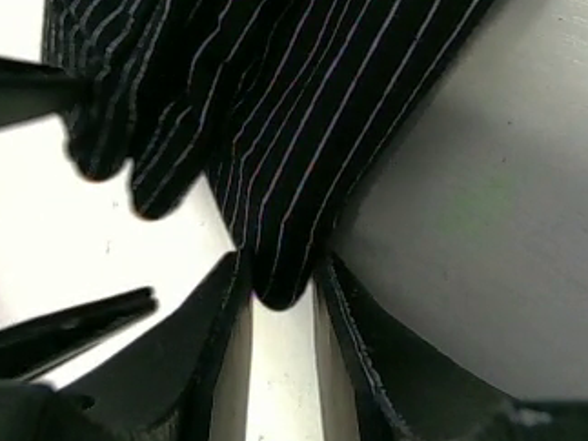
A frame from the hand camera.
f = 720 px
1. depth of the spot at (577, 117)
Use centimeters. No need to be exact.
10 centimeters
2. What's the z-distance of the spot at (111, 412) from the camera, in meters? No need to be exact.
0.07 meters
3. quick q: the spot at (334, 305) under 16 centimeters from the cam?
yes
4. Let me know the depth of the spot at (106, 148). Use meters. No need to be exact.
0.15 meters
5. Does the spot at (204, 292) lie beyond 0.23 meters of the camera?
no
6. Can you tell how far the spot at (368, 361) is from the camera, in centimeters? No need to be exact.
9 centimeters
